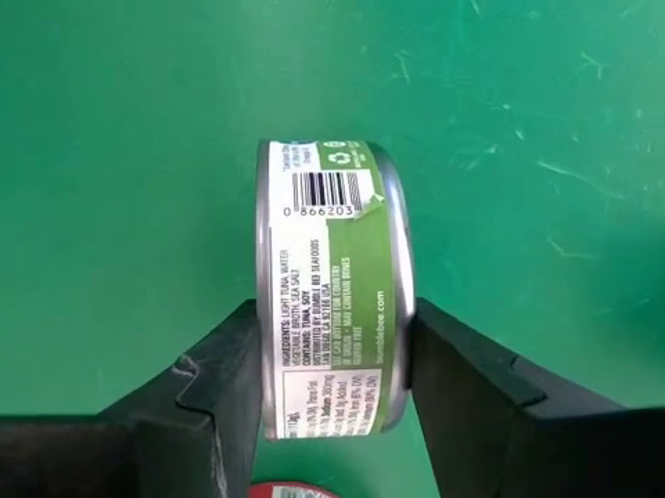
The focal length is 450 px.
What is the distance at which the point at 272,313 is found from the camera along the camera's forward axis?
0.305 ft

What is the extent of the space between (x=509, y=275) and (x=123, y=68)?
0.172 meters

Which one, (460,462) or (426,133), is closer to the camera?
(460,462)

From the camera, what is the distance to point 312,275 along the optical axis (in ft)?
0.310

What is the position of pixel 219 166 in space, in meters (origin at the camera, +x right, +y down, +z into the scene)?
(-0.045, -0.033, 0.175)

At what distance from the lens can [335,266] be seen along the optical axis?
95mm

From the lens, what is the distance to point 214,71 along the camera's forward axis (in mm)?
174

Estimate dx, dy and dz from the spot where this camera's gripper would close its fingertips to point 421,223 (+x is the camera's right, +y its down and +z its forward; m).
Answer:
(0.032, -0.028, 0.069)

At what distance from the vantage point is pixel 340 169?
4.19 inches

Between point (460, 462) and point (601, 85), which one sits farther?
point (601, 85)

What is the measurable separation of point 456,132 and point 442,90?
0.017 m

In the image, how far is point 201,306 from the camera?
6.99 inches

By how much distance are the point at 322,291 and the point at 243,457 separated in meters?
0.035

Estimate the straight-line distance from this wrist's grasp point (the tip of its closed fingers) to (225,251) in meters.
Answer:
0.083

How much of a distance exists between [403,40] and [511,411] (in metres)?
0.153

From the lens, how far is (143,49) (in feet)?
0.565

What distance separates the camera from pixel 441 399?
8.3 centimetres

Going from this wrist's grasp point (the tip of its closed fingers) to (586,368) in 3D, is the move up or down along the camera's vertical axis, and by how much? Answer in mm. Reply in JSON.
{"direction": "down", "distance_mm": 29}

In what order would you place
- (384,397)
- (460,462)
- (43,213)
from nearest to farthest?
(460,462), (384,397), (43,213)

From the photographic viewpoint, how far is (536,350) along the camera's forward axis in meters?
0.183

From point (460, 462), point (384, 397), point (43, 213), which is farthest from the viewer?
point (43, 213)

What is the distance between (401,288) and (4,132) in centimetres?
17.4

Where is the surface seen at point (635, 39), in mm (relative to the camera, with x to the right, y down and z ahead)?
(115, -80, 178)

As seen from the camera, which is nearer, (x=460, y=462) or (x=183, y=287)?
(x=460, y=462)

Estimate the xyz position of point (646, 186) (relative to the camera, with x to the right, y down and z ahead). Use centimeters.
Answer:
(12.0, -2.4, 18.1)

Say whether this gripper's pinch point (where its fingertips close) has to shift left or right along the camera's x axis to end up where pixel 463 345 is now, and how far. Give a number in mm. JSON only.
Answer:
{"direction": "right", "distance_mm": 20}

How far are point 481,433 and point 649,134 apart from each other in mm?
164
